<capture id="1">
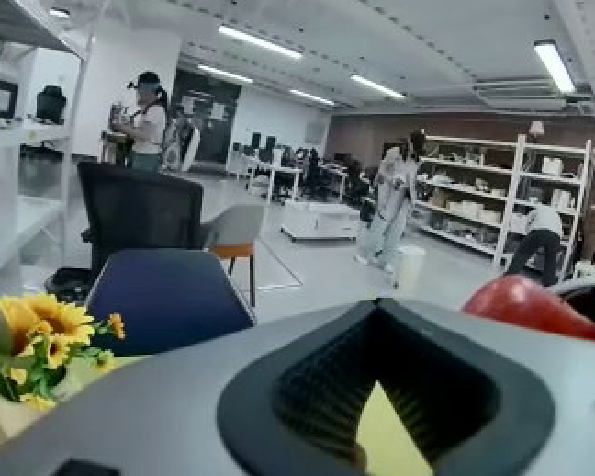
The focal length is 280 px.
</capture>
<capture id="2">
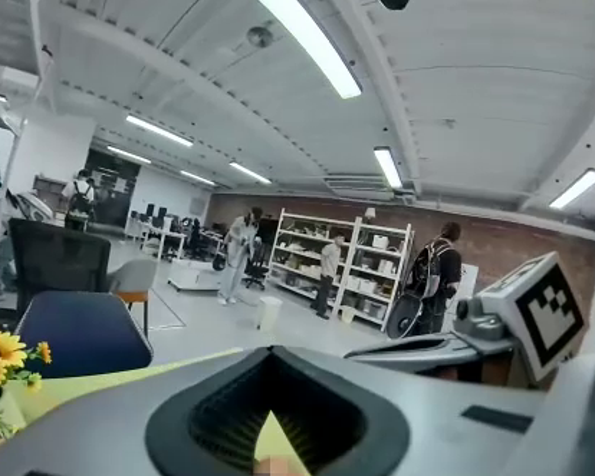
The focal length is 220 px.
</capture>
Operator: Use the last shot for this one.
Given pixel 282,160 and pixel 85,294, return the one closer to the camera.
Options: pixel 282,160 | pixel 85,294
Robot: pixel 85,294
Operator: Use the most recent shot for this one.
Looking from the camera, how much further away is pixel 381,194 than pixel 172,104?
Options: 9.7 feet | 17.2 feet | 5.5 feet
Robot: 5.5 feet
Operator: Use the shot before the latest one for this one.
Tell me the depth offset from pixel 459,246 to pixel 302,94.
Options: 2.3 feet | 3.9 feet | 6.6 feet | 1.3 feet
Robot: 2.3 feet
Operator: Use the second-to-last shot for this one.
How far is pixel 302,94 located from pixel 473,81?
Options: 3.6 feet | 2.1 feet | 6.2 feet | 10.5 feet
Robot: 10.5 feet
